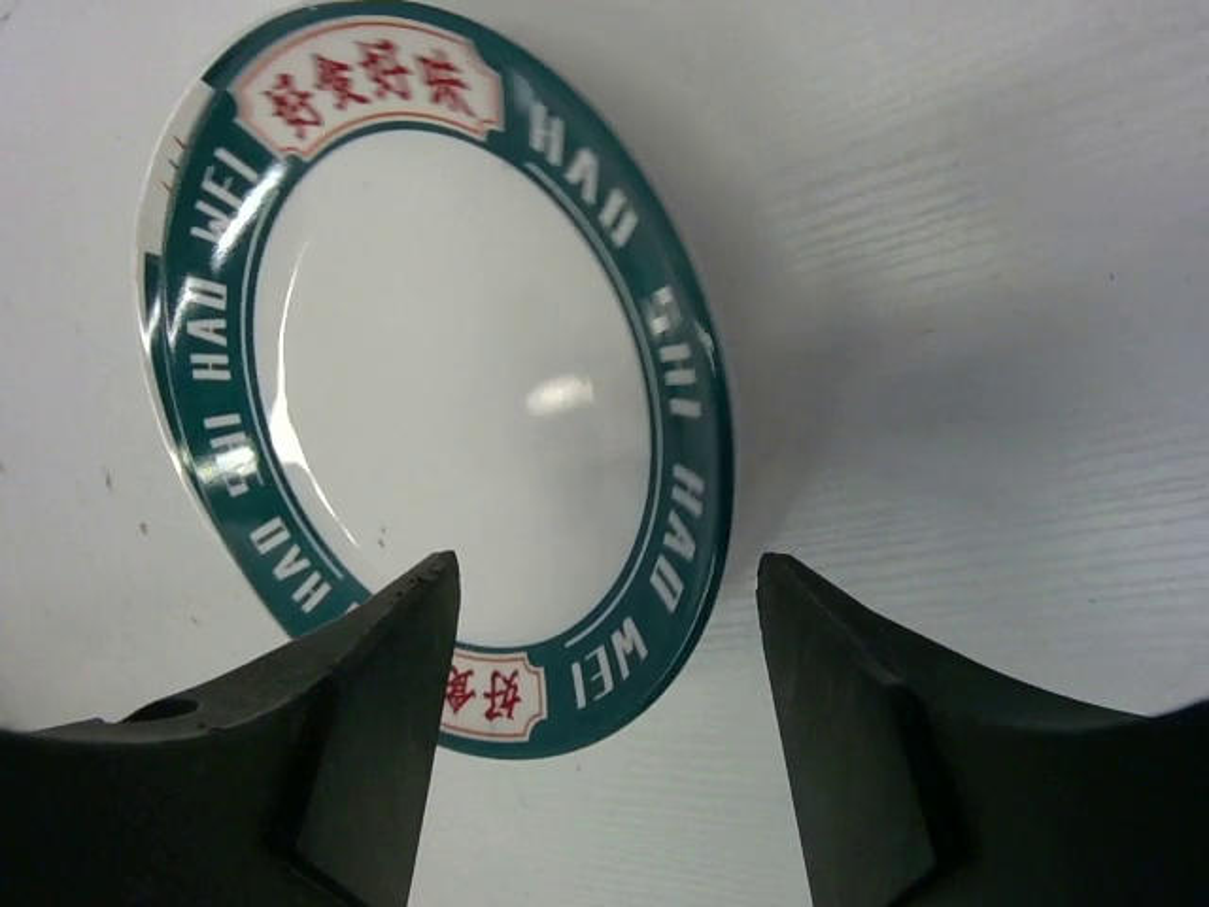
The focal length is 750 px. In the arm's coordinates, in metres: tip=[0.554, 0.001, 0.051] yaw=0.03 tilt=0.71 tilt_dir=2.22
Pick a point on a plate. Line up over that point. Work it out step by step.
Plate: at (425, 320)
Spot straight below the gripper: (676, 513)
Gap right in the image ≈ -0.086 m
Gap up in the image ≈ 0.043 m
Image right, in the arm's axes = (cos(yaw), sin(yaw)) = (cos(0.03), sin(0.03)) = (1.000, 0.030)
Image up, in the arm's axes = (-sin(yaw), cos(yaw)) = (-0.030, 1.000)
Move = gap right × image right + gap up × image up = -0.086 × (1.000, 0.030) + 0.043 × (-0.030, 1.000) = (-0.087, 0.040) m
New position = tip + move = (0.554, 0.001) + (-0.087, 0.040) = (0.467, 0.041) m
Distance to move = √((-0.087)² + 0.040²) = 0.096 m
Already lined up (within 0.02 m)? 0.096 ≥ 0.02, so no
